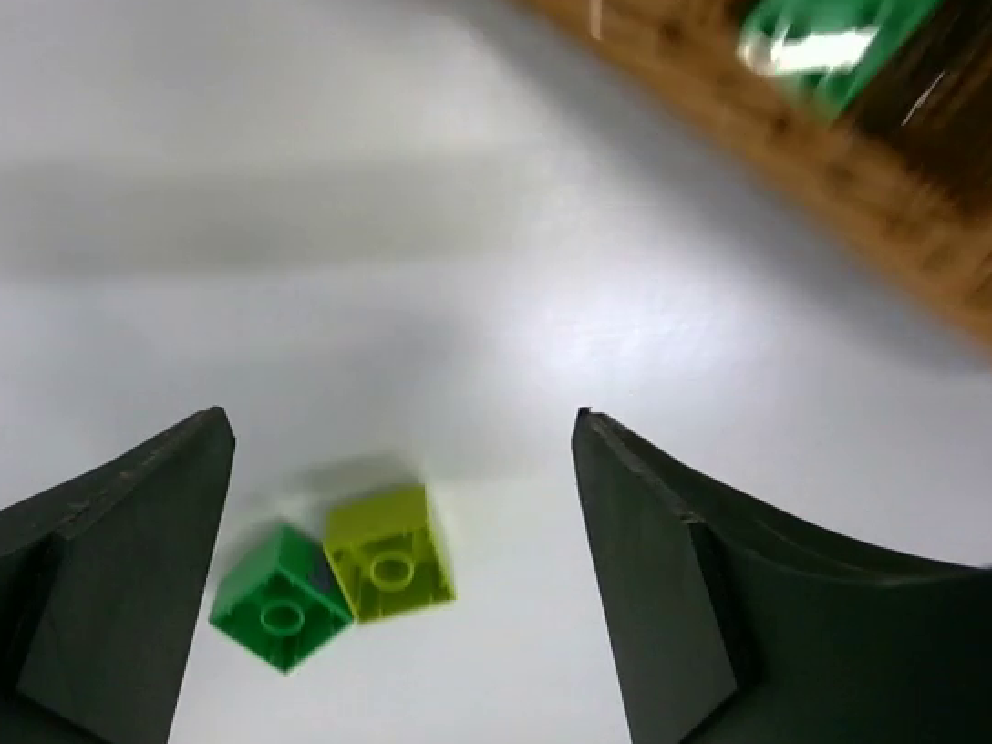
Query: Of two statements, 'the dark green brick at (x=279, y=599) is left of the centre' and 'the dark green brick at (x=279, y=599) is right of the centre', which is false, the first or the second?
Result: the second
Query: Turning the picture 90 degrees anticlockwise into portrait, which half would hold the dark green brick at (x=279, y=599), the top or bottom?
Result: bottom
